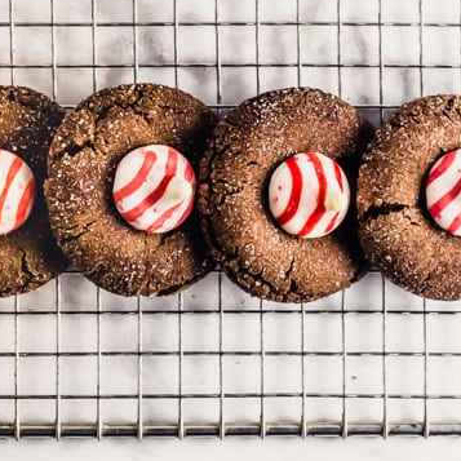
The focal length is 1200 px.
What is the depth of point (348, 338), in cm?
33.7
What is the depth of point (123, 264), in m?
0.304
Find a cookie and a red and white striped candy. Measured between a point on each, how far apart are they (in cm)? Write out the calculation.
Cookie: at (253, 190), depth ≈ 29.8 cm
Red and white striped candy: at (154, 189), depth ≈ 29.6 cm
Gap across the image ≈ 2.4 cm
Depth gap = 29.8 - 29.6 = 0.2 cm
Distance = √(gap across the image² + depth gap²) = √(2.4² + 0.2²) = 2.4 cm
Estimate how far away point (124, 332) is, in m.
0.338
